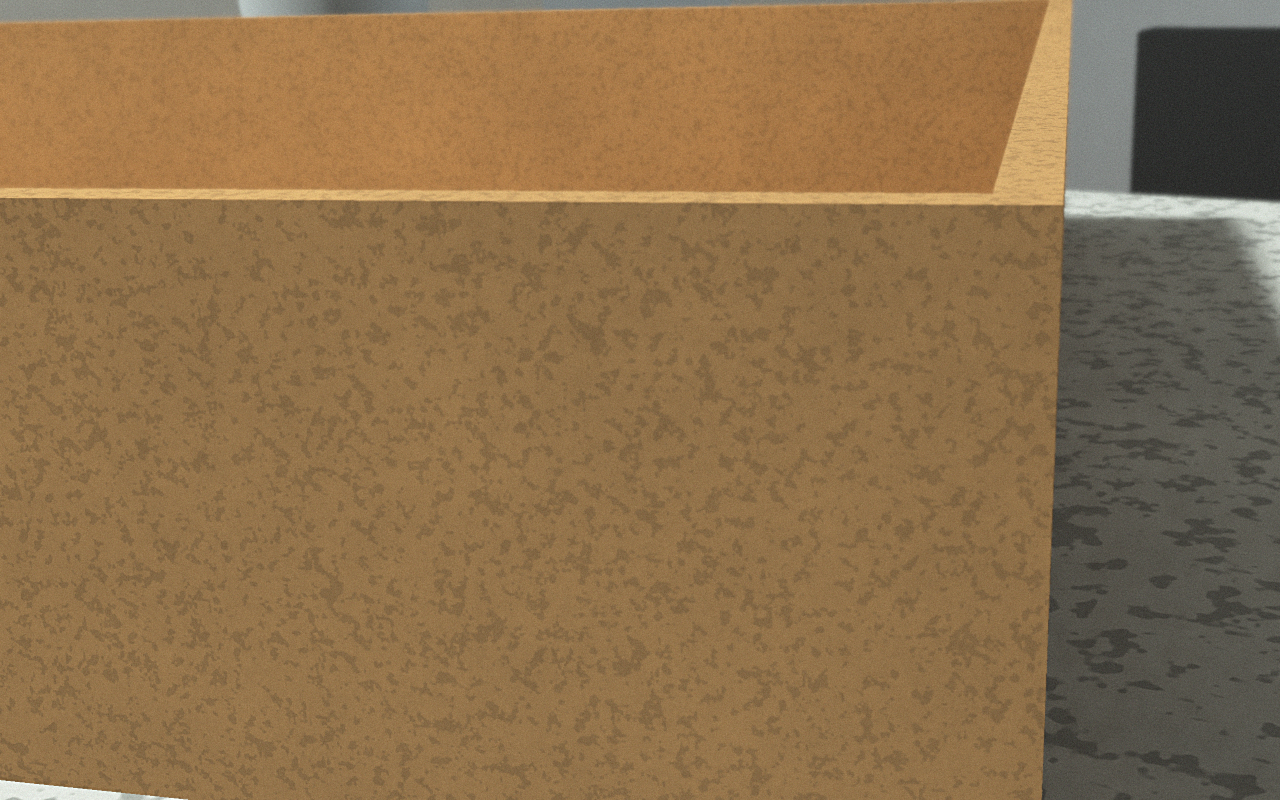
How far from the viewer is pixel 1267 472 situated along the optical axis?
0.31 m

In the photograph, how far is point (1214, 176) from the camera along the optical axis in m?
2.13

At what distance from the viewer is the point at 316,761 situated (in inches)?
7.89

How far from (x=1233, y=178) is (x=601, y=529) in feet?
6.89

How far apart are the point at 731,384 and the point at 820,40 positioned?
39.6 cm

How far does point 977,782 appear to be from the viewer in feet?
0.59

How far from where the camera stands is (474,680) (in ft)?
0.63

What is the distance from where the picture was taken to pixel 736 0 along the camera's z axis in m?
3.81

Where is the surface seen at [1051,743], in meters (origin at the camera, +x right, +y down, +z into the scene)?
(0.053, 0.044, 0.213)

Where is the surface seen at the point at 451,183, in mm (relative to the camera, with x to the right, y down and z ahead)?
(-67, -77, 595)

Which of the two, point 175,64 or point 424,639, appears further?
point 175,64

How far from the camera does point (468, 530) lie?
0.613ft

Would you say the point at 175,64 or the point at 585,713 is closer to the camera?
the point at 585,713

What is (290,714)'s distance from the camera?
7.86 inches

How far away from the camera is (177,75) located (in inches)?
23.98

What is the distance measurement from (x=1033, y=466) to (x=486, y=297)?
0.06 meters

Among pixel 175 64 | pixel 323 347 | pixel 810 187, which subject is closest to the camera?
pixel 323 347

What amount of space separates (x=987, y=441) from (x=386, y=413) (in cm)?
6.6

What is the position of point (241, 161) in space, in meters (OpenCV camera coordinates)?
(-0.146, -0.088, 0.612)

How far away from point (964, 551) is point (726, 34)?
1.336ft

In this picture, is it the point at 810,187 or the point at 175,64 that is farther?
the point at 175,64

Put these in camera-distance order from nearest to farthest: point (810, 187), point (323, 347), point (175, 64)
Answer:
point (323, 347) → point (810, 187) → point (175, 64)

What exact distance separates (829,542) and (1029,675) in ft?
0.08
